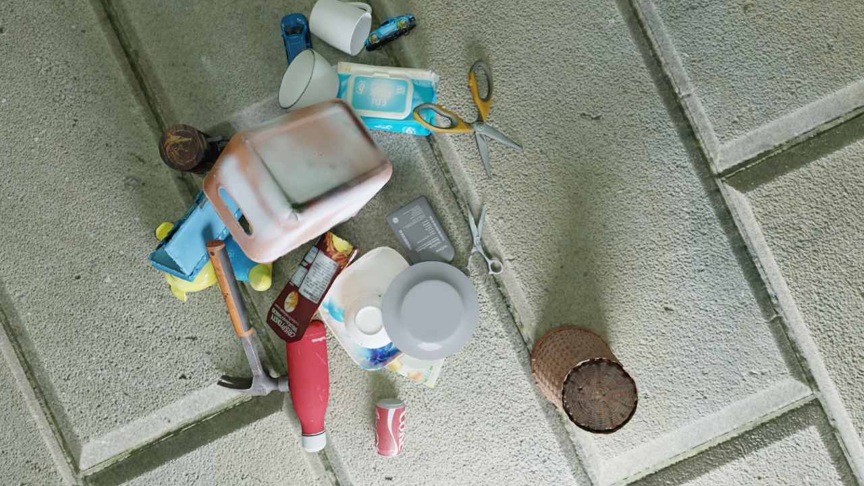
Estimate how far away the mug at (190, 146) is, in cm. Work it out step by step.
Edges: (159, 138), (219, 155)
True size across the line of sight ≈ 11.3 cm
Size in pixels = sqrt((219 - 159)^2 + (155 - 138)^2) = 62 px
Focal length ≈ 620 px
Distance from the camera = focal length * true size / size in pixels = 620 * 11.3 / 62 = 113.0 cm
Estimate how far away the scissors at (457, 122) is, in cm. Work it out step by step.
Edges: (432, 103), (489, 177)
True size across the line of sight ≈ 16.8 cm
Size in pixels = sqrt((489 - 432)^2 + (177 - 103)^2) = 93 px
Distance from the camera = focal length * true size / size in pixels = 620 * 16.8 / 93 = 112.0 cm
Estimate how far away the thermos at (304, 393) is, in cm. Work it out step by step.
Edges: (311, 321), (318, 451)
True size across the line of sight ≈ 23.9 cm
Size in pixels = sqrt((318 - 311)^2 + (451 - 321)^2) = 130 px
Distance from the camera = focal length * true size / size in pixels = 620 * 23.9 / 130 = 114.0 cm
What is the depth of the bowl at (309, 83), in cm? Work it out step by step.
Edges: (307, 48), (307, 106)
True size across the line of sight ≈ 10.1 cm
Size in pixels = 106 - 48 = 58 px
Distance from the camera = focal length * true size / size in pixels = 620 * 10.1 / 58 = 108.0 cm
